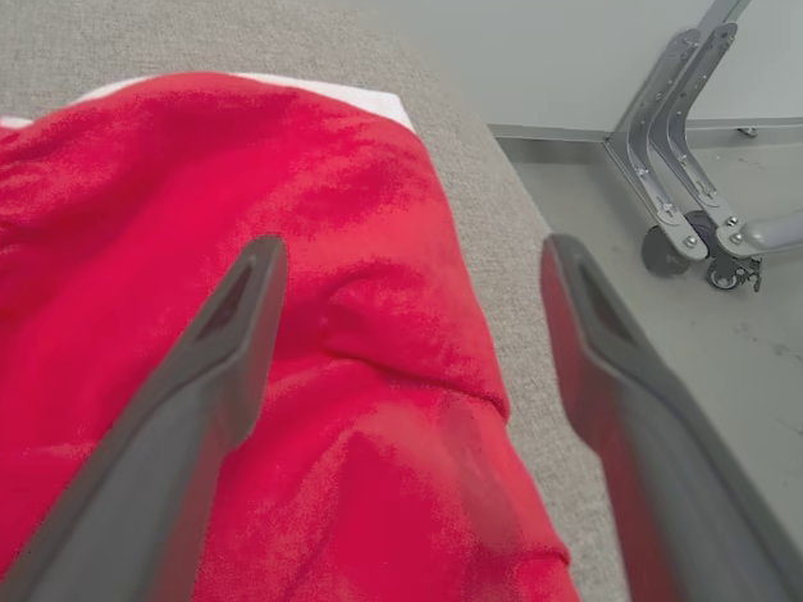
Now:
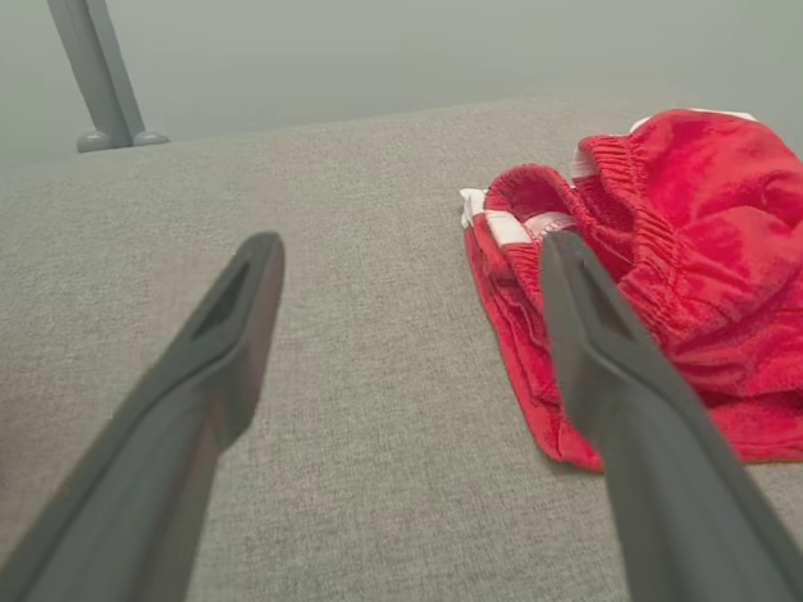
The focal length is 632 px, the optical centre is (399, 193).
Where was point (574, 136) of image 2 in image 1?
[146, 56]
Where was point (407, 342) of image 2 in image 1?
out of view
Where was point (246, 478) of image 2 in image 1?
out of view
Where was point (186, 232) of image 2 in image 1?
out of view
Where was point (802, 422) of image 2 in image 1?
out of view
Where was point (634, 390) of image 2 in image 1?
on the gripper
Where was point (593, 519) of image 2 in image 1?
out of view
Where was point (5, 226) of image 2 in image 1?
out of view
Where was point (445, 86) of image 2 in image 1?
out of view
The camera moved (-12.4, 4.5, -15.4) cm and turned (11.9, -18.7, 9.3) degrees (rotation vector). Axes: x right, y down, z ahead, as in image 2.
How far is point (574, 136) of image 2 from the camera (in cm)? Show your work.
Match in image 1: (146, 56)
Lens distortion: small
With the camera's turn undone = (146, 56) rotated by (-11.9, 18.7, -9.3) degrees = (360, 218)
Disparity in x = 360 - 574 = -214 px
Pixels from centre = 360 - 399 = -39 px
Depth = (focal length * move right - pixels from centre * move ahead) / disparity = (632 * (-12.4) - (-39) * (-15.4)) / (-214) = (-7836.8 - 600.6) / (-214) = -8437.4 / (-214) = 39.4 cm
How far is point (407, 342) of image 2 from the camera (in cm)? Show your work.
Match in image 1: out of view, so can't triangulate
Depth ≈ 24.3 cm
